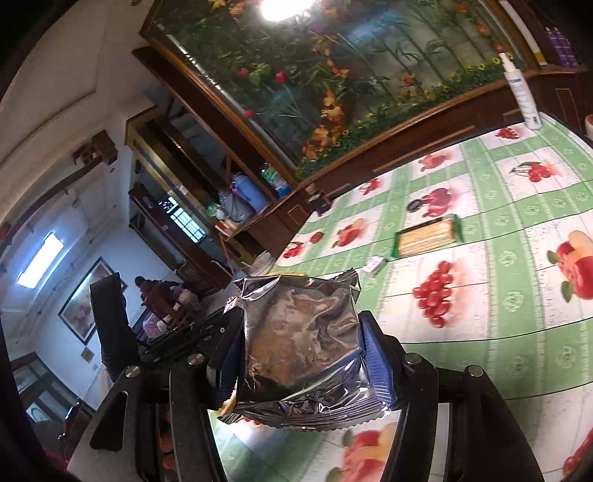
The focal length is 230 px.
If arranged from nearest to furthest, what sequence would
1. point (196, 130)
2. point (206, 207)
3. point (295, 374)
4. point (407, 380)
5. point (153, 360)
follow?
point (407, 380) → point (295, 374) → point (153, 360) → point (206, 207) → point (196, 130)

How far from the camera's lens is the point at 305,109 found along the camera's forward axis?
117.9 centimetres

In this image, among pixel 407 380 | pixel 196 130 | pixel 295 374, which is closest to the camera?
pixel 407 380

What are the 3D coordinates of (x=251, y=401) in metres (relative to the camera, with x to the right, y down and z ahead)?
(-0.023, 0.064, 0.083)

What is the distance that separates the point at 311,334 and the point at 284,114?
1.501m

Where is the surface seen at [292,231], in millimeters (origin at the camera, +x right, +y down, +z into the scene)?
(-73, -180, 1694)

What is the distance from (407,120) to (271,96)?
0.839m

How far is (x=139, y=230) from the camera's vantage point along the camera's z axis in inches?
160.33

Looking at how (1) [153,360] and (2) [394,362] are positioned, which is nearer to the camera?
(2) [394,362]

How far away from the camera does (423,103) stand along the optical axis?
2.780ft

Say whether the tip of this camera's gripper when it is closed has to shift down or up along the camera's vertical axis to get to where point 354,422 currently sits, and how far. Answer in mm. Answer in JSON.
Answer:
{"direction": "down", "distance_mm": 46}

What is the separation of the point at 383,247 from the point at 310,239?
26.1cm

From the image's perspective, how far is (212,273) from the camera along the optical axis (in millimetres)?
3808

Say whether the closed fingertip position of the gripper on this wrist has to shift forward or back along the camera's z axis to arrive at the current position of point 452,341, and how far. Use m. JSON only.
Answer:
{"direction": "forward", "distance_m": 0.043}

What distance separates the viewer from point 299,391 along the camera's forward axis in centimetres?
8.7

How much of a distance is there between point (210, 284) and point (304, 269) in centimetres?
385.2

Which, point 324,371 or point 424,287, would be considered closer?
point 324,371

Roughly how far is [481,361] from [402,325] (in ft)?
0.347

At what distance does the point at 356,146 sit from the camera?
1193 millimetres

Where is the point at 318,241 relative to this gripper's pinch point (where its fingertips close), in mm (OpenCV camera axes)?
(38, -71, 439)

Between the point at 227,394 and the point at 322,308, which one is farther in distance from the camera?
the point at 322,308

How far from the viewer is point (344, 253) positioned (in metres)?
0.443

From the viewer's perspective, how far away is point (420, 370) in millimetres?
66

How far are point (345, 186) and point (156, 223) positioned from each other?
337.2cm

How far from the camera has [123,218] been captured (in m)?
3.940

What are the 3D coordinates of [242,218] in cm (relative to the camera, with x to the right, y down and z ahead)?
(-52.3, -32.0, 192.1)

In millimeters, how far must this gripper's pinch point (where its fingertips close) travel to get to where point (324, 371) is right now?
42
